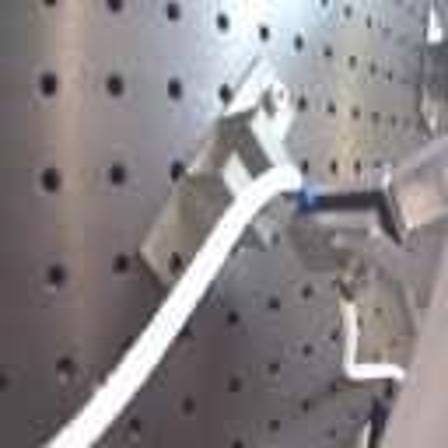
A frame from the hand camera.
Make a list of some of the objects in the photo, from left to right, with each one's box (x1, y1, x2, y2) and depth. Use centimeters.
1. metal pegboard: [0, 0, 427, 448]; 12.1 cm
2. gray metal bracket: [140, 60, 294, 290]; 13.3 cm
3. white cable: [340, 298, 406, 382]; 21.8 cm
4. gray metal bracket: [420, 7, 448, 133]; 27.6 cm

